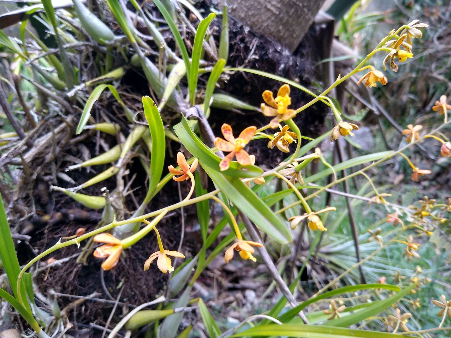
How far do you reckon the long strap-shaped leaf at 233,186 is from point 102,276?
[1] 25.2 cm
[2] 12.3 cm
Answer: 1
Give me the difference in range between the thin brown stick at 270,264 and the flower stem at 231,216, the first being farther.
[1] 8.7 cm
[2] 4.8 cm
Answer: 2
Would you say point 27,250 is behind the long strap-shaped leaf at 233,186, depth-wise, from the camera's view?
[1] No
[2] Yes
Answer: 2
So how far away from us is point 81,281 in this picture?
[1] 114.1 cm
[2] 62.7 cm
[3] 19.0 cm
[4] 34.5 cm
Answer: 4
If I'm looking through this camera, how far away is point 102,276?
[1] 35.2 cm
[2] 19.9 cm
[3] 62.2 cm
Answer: 1
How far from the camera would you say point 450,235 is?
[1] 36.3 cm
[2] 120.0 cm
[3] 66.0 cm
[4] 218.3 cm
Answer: 1
